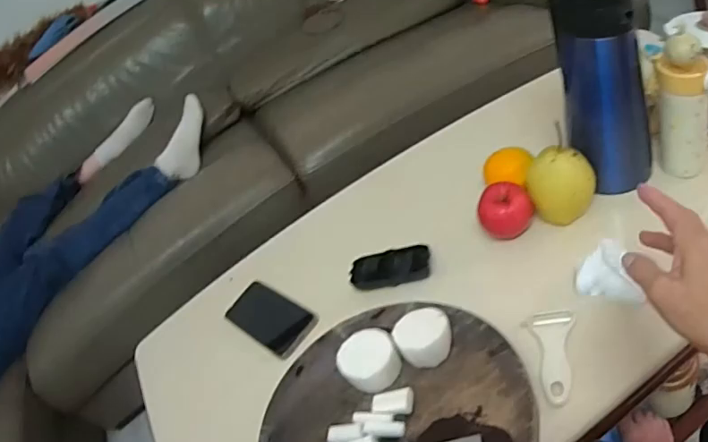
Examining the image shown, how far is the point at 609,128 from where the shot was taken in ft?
2.178

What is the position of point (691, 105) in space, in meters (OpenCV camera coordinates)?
(0.407, -0.167, 0.596)

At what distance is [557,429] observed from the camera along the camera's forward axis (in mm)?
494

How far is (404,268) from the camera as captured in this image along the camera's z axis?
734mm

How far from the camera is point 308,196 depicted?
1.287m

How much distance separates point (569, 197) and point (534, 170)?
0.187 ft

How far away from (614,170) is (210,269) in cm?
88.3

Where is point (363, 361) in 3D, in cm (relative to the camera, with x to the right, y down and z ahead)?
(0.8, 14.4, 56.1)

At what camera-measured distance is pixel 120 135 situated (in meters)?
1.711

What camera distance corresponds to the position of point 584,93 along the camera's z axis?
2.153 ft

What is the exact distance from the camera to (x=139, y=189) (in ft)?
4.427

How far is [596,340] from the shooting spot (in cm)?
54.4

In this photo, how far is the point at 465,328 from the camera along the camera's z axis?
0.590 m

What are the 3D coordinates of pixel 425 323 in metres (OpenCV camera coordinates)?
(0.075, 0.108, 0.571)

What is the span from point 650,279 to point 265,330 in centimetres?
55.1
